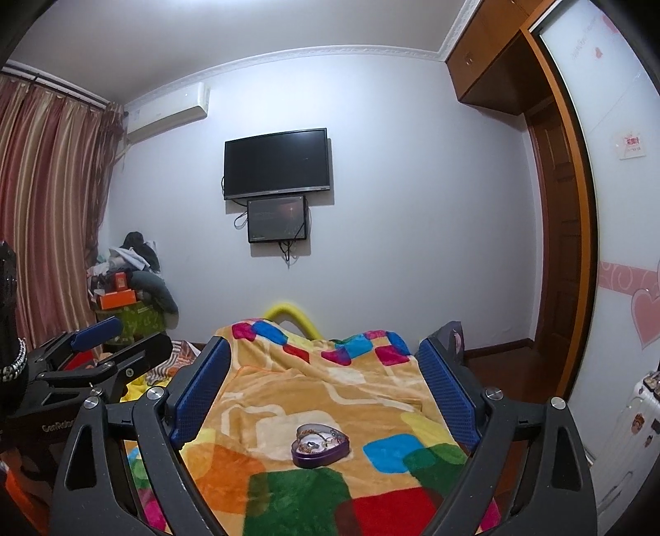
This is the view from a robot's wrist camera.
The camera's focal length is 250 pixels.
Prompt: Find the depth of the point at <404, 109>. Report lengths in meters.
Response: 1.52 metres

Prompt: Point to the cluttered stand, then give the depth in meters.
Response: <128, 297>, 1.38 metres

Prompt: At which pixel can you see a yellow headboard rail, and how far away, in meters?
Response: <289, 313>, 1.72 metres

